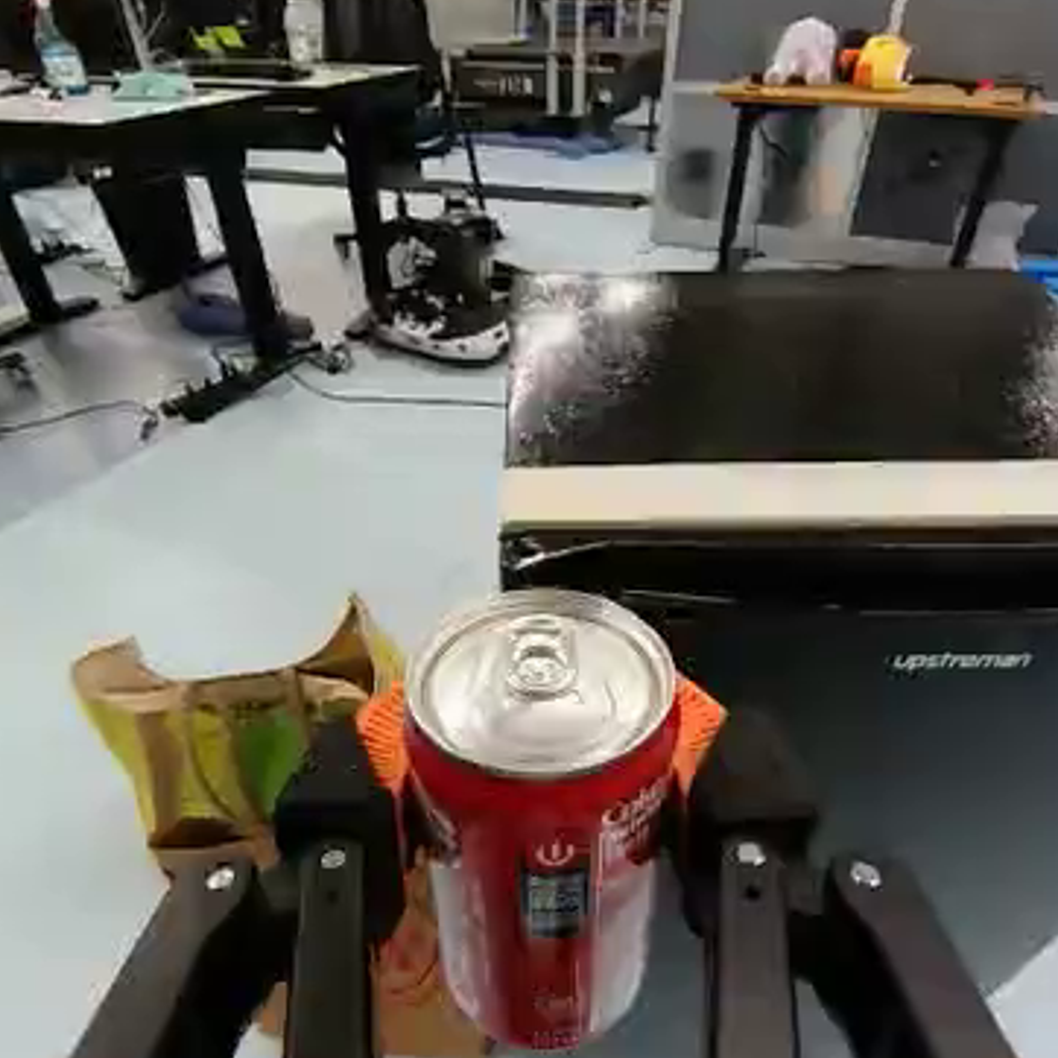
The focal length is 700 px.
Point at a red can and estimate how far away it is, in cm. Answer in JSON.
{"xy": [542, 863], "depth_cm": 14.4}
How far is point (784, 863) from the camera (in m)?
0.13
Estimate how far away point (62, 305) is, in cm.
279.6
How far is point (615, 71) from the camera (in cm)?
492.2
